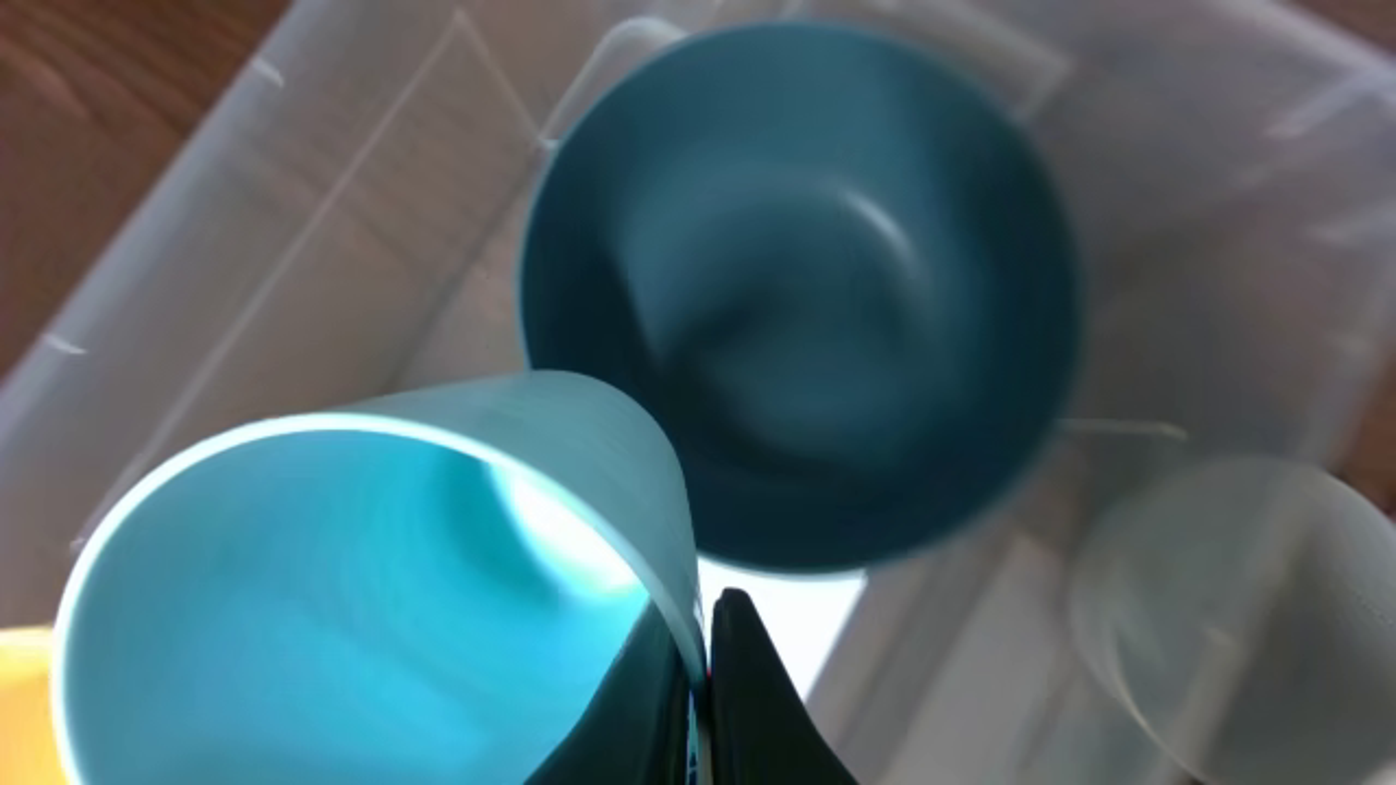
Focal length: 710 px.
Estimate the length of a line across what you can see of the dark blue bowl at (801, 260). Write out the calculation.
True size ~ 16.7 cm
Edge pixels: (625, 81), (999, 493)
Apparent size = sqrt((999 - 625)**2 + (493 - 81)**2) = 556 px
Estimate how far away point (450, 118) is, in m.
0.32
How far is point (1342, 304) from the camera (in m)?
0.32
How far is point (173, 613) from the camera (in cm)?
10.0
